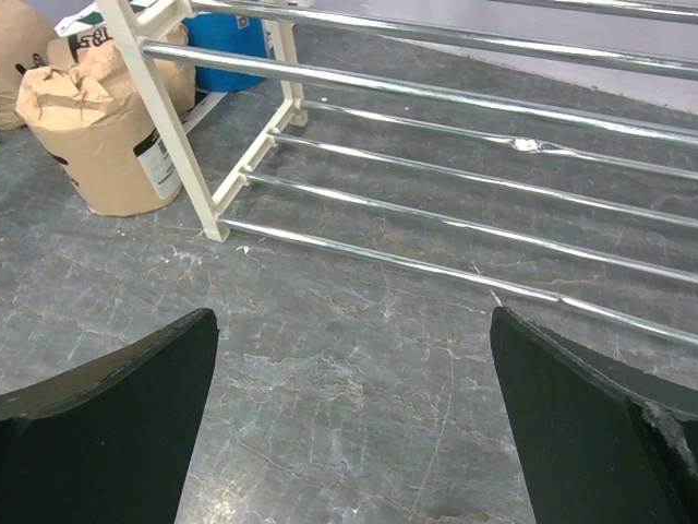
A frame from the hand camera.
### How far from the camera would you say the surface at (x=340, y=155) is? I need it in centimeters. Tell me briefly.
The camera is 49.4 cm from the surface at (x=340, y=155).

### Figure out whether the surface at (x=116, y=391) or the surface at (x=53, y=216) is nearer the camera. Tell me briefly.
The surface at (x=116, y=391) is closest.

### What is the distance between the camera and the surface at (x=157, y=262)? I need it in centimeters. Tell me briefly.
The surface at (x=157, y=262) sits about 42.9 cm away.

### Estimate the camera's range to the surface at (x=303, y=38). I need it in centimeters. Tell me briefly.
Around 63.5 cm.

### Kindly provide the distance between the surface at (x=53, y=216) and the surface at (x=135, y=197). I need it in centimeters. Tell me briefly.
I'd say 9.9 cm.

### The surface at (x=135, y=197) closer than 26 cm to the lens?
Nope

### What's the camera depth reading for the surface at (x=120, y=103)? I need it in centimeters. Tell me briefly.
37.9 cm from the camera.

